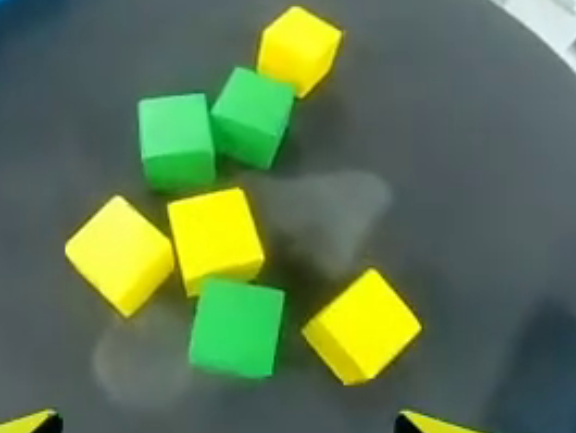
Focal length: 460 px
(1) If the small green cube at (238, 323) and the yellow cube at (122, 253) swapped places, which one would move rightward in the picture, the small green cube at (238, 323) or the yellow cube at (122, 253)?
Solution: The yellow cube.
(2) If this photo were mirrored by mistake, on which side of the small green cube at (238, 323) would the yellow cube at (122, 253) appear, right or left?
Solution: Right.
